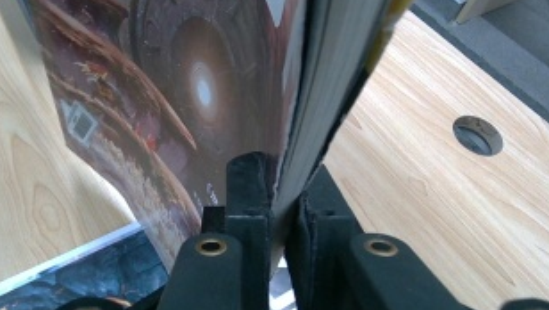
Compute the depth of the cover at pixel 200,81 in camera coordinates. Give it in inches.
5 inches
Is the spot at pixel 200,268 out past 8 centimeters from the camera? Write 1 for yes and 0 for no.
0
